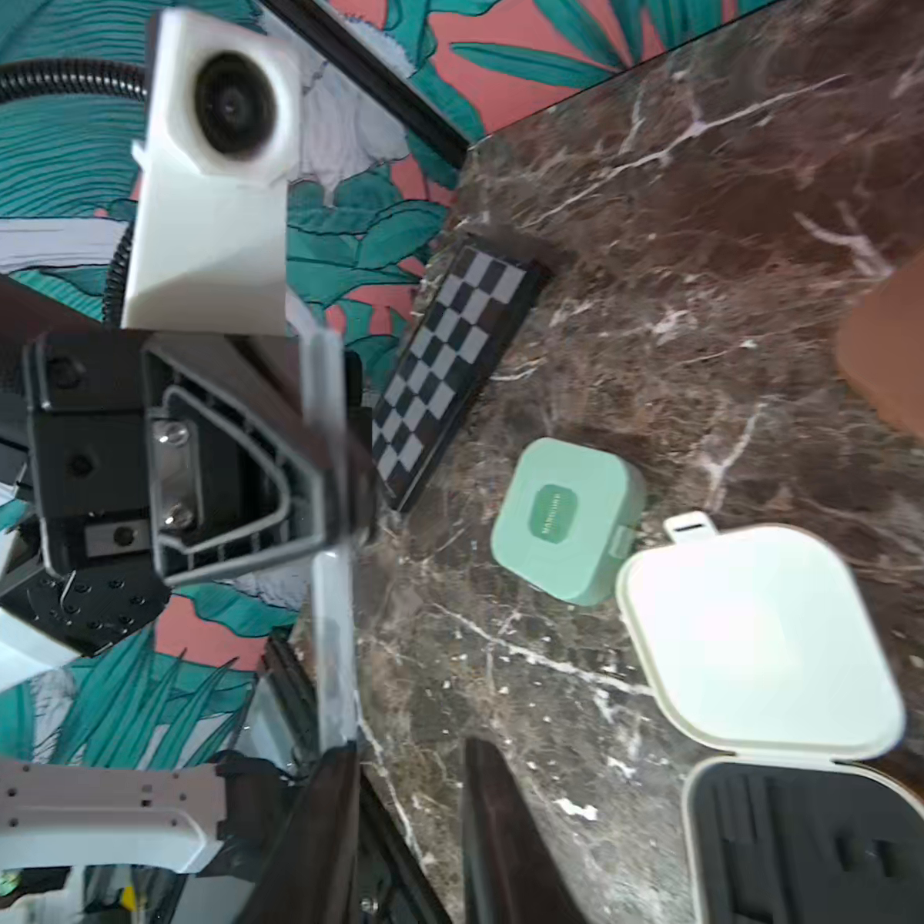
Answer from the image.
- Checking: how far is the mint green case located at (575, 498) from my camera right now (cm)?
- Close to 38.5 cm.
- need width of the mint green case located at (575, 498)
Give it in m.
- I'd estimate 0.106 m.
